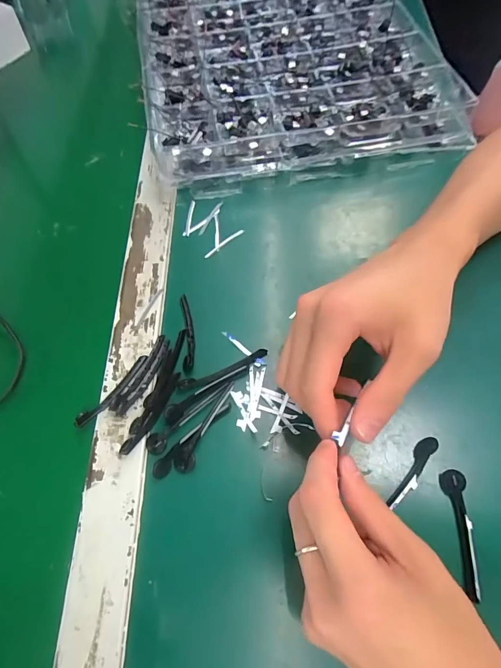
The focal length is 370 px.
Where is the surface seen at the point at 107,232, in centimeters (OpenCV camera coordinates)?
(-48.2, -32.8, 125.9)

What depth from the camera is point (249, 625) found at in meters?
0.200

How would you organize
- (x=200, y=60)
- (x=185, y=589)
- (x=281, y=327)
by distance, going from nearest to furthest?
(x=185, y=589) < (x=281, y=327) < (x=200, y=60)

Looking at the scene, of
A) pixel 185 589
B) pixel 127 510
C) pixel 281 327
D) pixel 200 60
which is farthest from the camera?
pixel 200 60

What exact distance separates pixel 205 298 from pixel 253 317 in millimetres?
45

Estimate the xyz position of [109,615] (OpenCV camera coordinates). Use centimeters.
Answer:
(-8.5, 16.9, 19.6)

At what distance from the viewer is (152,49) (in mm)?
467

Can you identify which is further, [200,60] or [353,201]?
[200,60]

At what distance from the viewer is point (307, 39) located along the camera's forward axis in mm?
490

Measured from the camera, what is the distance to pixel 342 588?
0.501 ft

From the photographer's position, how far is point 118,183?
114.4cm

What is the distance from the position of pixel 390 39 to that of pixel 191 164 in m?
0.277

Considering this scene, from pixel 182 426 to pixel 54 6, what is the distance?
860mm

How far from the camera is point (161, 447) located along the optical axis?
251mm

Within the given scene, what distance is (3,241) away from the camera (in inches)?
44.73

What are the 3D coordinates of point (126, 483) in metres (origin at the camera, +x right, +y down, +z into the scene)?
(-0.086, 0.103, 0.239)

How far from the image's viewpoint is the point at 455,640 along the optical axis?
15.4cm

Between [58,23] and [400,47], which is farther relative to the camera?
[58,23]

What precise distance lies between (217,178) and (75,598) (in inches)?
14.45

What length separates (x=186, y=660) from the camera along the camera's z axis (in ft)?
0.618

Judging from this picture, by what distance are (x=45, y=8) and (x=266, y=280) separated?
0.758 meters

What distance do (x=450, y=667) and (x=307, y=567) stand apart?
6.8 cm

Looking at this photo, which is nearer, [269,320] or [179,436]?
[179,436]
